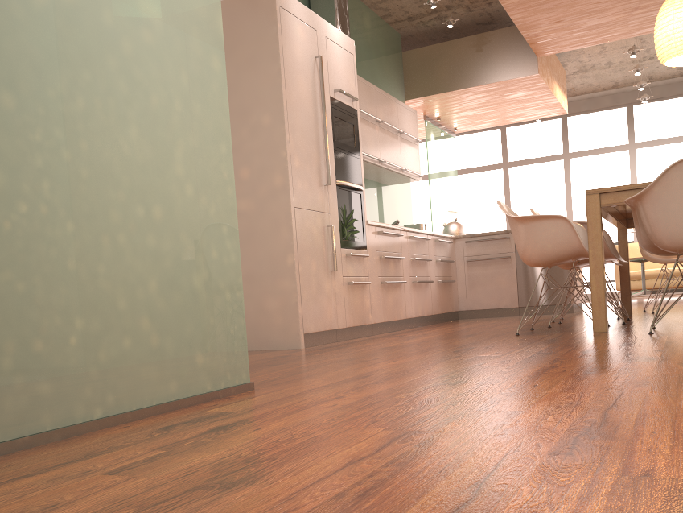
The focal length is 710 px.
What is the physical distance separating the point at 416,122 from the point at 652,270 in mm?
4308

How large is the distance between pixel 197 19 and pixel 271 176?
7.42 ft

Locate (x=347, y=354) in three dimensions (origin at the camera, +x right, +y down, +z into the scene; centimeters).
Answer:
(3, 52, 371)

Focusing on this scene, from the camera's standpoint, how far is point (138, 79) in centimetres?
206

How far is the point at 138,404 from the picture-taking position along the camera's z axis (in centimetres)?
191

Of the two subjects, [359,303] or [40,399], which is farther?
[359,303]

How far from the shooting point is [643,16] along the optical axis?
710cm

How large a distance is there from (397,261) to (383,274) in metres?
0.34

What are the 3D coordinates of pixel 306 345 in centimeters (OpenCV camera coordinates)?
(-23, 57, 456)

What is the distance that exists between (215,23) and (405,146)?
5.15 m

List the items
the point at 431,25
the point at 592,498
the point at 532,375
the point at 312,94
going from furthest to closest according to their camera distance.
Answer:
the point at 431,25 > the point at 312,94 > the point at 532,375 > the point at 592,498

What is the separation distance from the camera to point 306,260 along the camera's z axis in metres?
4.64

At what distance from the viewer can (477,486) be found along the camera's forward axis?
39.3 inches

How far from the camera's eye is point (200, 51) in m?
2.35

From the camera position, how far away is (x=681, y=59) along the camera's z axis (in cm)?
523

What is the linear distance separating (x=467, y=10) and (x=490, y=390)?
7.02 metres

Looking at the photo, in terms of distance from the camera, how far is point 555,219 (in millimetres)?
4234

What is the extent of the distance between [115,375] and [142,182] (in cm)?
55

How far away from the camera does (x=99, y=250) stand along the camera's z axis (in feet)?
6.06

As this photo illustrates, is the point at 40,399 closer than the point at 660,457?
No

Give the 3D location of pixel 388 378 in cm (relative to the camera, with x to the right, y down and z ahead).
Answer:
(17, 43, 245)

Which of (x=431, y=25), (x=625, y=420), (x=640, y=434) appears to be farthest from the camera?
(x=431, y=25)

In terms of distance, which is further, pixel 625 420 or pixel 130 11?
pixel 130 11
